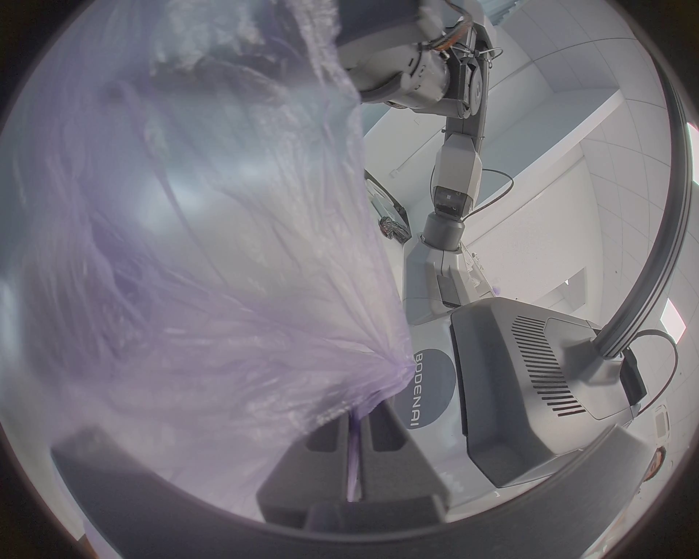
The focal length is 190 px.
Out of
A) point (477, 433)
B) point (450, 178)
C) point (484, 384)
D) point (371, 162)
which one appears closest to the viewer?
point (477, 433)

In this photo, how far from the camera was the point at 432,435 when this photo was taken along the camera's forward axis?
10.4 centimetres

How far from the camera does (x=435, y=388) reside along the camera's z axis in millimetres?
134

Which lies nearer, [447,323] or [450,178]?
[447,323]

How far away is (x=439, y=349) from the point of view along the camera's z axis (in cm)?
15.8

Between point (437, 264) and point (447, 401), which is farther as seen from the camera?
point (437, 264)

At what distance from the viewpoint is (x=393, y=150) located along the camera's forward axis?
6.114 feet

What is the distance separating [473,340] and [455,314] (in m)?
0.040

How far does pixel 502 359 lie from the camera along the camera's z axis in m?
0.104

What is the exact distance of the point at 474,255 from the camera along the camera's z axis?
6.550 ft

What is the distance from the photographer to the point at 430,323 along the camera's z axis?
7.67 inches

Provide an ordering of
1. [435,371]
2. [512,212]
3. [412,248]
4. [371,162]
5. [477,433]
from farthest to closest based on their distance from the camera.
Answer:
1. [371,162]
2. [512,212]
3. [412,248]
4. [435,371]
5. [477,433]

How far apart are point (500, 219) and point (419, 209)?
0.939 meters

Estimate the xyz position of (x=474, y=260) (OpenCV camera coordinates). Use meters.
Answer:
(1.493, -0.233, 2.009)

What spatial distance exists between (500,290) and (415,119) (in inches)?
84.14

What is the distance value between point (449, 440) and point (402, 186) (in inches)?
96.68

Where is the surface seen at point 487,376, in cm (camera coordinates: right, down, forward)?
(9.5, 6.8, 10.4)

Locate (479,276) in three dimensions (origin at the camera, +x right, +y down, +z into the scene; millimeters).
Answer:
(1531, -32, 1977)

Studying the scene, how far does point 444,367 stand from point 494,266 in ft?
7.670

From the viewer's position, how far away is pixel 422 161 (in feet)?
6.064

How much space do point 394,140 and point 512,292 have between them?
2.165 m

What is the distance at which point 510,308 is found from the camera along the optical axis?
144mm
